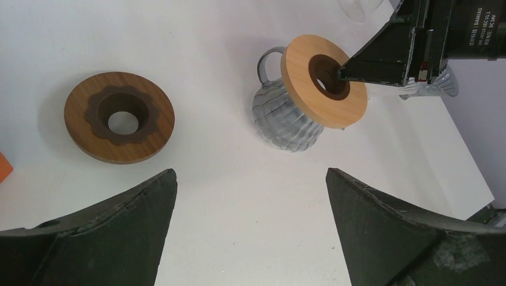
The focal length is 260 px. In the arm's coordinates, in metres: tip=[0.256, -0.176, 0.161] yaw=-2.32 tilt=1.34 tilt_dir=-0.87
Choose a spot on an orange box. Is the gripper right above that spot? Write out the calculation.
Orange box: at (6, 168)
Going straight down, the gripper lands at: (188, 214)
Error right in the image ≈ -0.157 m
Error up in the image ≈ 0.025 m
Image right, in the arm's axes = (cos(yaw), sin(yaw)) = (cos(-2.32), sin(-2.32)) = (-0.681, -0.732)
Image up, in the arm's axes = (-sin(yaw), cos(yaw)) = (0.732, -0.681)
Move = error right * image right + error up * image up = -0.157 * (-0.681, -0.732) + 0.025 * (0.732, -0.681) = (0.125, 0.098) m
Target = tip + move = (0.256, -0.176) + (0.125, 0.098) = (0.381, -0.078) m
Length of the move = sqrt(0.125^2 + 0.098^2) = 0.159 m
Lined up (within 0.02 m)? 0.159 >= 0.02, so no
